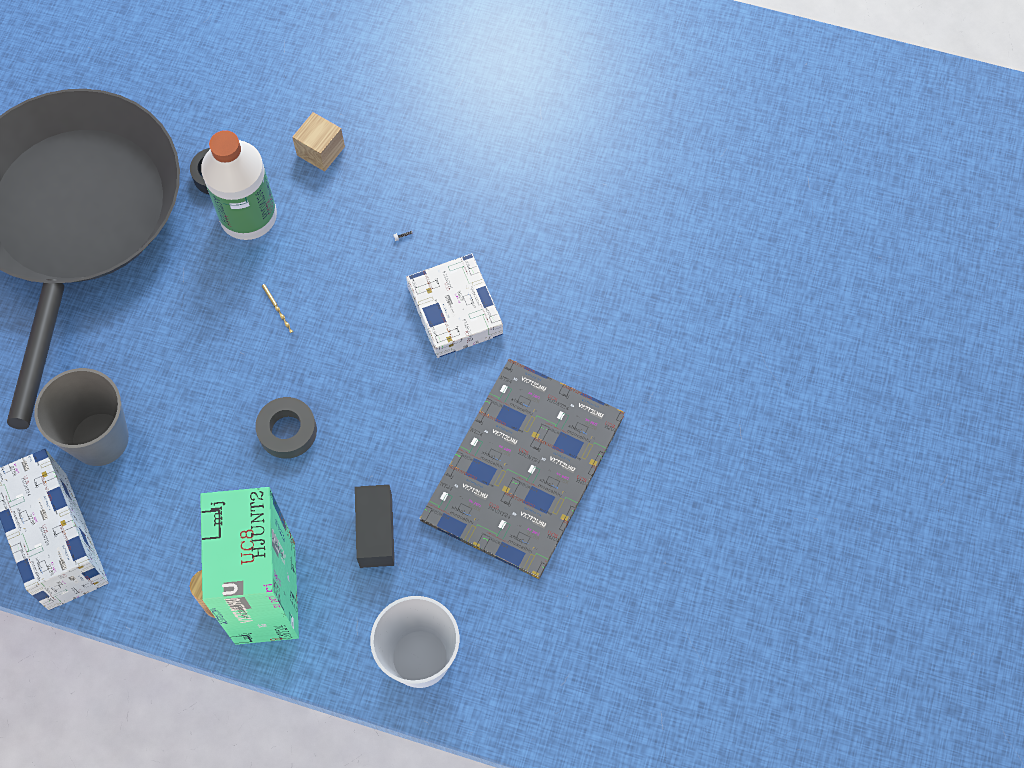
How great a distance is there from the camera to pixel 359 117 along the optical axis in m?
1.735

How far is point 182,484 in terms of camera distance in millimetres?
1566

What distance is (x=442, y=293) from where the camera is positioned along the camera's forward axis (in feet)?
5.307

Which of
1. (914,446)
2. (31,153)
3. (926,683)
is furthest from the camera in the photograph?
(31,153)

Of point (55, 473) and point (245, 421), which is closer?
point (55, 473)

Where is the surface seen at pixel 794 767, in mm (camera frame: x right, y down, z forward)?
(265, 360, 1450)

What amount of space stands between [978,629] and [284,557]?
26.49 inches

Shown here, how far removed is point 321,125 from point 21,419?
45.2 cm

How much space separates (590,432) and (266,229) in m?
0.421

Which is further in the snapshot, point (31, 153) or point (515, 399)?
point (31, 153)

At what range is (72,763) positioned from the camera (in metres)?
2.188

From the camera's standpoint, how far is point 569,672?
148.7 cm

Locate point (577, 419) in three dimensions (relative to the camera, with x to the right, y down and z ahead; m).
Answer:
(0.067, 0.036, 1.578)

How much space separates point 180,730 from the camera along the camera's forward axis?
2.205m

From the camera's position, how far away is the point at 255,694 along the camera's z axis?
2224 millimetres

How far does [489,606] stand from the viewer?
4.965 feet

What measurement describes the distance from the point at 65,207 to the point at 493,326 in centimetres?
49.5

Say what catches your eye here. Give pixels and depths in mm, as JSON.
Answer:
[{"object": "bottle", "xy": [238, 186], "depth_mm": 1579}, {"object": "box", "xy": [47, 531], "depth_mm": 1467}]
